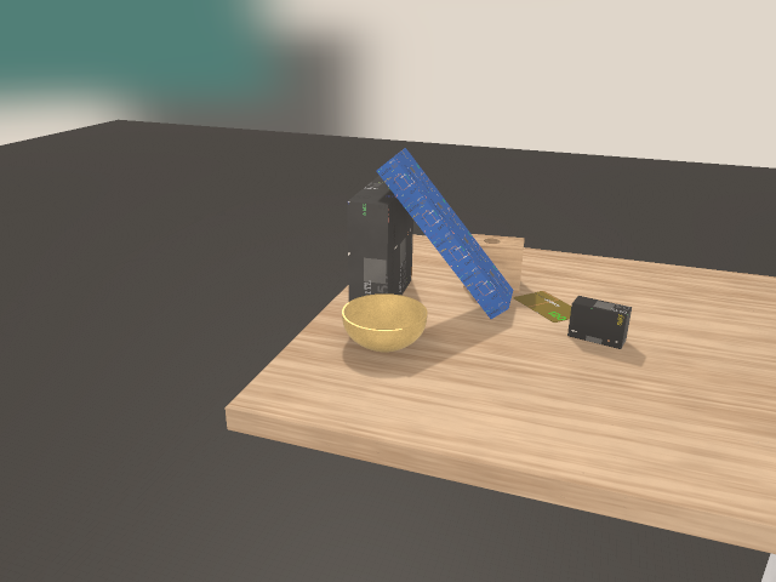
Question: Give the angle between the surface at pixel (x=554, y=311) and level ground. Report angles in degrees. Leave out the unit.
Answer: 0

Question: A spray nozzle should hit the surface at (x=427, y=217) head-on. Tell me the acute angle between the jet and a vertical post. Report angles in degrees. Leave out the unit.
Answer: 90

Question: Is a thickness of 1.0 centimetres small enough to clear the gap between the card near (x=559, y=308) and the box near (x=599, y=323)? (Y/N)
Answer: Y

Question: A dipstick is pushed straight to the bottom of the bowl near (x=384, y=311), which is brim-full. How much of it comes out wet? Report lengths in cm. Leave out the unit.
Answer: 3.7

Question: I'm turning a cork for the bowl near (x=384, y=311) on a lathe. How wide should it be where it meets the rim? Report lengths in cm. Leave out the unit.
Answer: 9.6

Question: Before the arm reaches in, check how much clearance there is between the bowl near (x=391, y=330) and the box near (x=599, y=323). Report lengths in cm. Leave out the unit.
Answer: 17.3

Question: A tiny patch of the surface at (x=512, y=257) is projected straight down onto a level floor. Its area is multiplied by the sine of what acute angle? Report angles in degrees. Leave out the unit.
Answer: 0

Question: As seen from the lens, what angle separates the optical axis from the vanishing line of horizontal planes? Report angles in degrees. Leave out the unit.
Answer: 24

